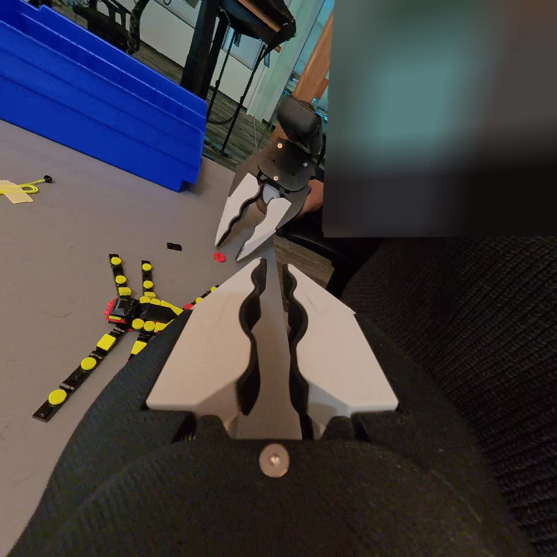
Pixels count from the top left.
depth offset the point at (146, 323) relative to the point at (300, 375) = 12 centimeters.
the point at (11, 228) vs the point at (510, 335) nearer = The point at (510, 335).
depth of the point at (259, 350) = 26 centimeters.
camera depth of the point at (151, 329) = 19 centimeters.
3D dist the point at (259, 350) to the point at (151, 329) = 11 centimeters.
